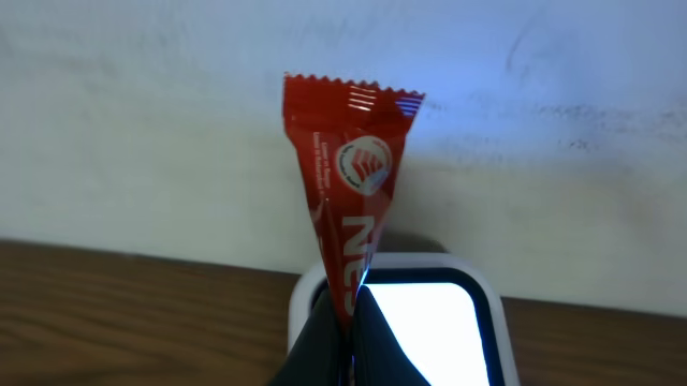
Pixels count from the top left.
Checking: how far is the spot at (19, 243) from my camera right now?

25.0 centimeters, roughly.

the camera and the spot at (545, 65) less than 5 centimeters apart? Return a boolean.

false

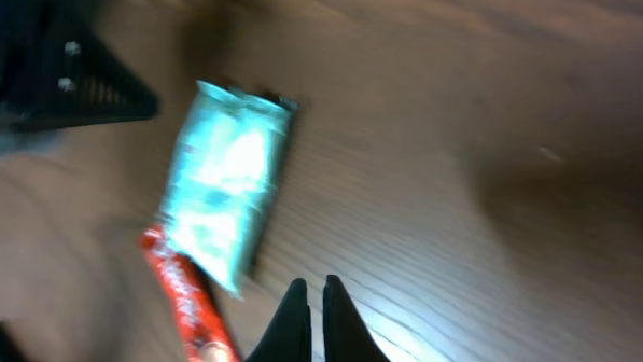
Checking: how far is the spot at (130, 213) from my camera right now?

29.9 centimeters, roughly.

the camera and the spot at (531, 240) less than 30 centimeters apart? Return a boolean.

true

